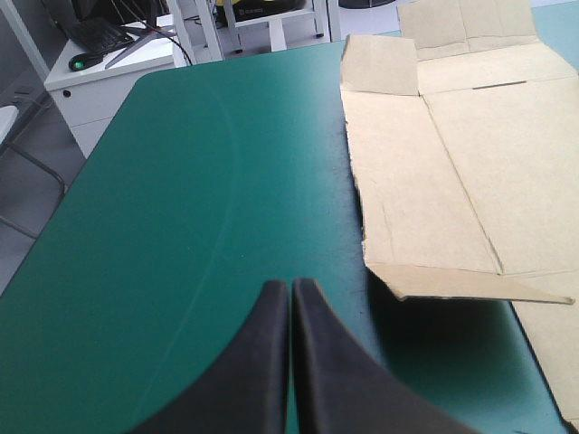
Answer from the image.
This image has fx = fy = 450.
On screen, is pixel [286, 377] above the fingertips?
No.

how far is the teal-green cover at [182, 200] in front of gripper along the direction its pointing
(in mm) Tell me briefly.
330 mm or so.

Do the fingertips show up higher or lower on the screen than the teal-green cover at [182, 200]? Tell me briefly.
In the camera image, the fingertips appear lower than the teal-green cover at [182, 200].

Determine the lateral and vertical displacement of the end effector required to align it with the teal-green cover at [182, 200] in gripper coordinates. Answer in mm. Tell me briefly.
Move 106 mm to the left and 97 mm down.

